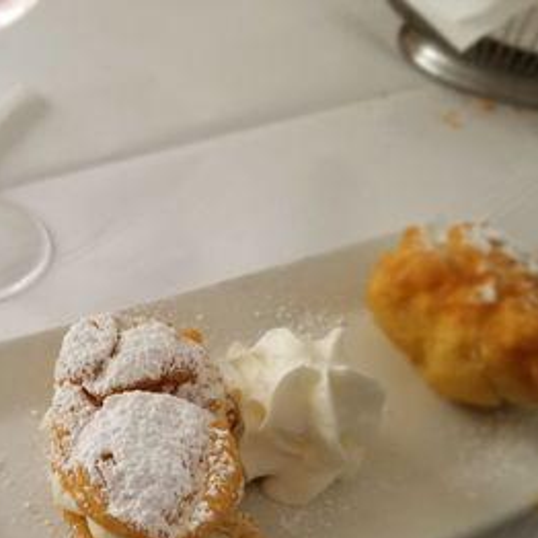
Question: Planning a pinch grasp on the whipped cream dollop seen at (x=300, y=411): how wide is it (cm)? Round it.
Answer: 5 centimetres

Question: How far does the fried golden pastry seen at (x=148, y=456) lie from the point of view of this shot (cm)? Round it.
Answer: 44 centimetres

